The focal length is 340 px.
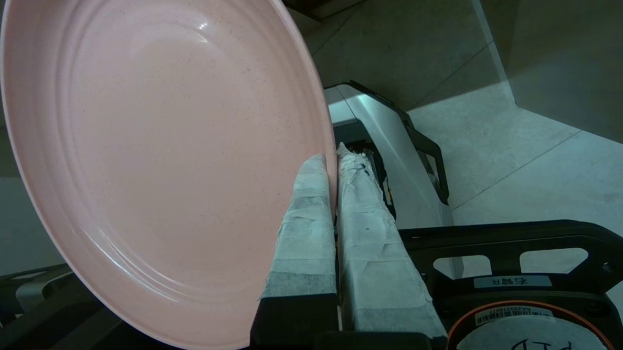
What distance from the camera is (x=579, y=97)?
0.466 meters

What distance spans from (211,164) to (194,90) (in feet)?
0.129

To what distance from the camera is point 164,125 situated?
183 mm

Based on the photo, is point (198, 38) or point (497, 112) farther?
point (497, 112)

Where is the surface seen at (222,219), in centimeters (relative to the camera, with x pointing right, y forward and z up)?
(-5.0, 18.6, -2.5)

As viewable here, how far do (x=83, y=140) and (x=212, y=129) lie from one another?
81 millimetres

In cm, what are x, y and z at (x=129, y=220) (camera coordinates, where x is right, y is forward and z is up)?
(-11.0, 20.0, -2.7)

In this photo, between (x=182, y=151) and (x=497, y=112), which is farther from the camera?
(x=497, y=112)

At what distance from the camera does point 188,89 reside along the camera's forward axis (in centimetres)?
17.2

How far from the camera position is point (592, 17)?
0.349 meters

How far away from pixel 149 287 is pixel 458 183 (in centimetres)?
101.9

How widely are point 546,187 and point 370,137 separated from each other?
571 mm

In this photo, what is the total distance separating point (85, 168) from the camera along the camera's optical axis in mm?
194

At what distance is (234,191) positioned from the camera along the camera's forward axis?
0.180 m

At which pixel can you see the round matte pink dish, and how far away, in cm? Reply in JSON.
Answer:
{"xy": [162, 159], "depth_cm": 18.9}

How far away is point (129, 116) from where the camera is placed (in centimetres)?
18.5

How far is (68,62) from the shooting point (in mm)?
176

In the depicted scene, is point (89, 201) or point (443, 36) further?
point (443, 36)
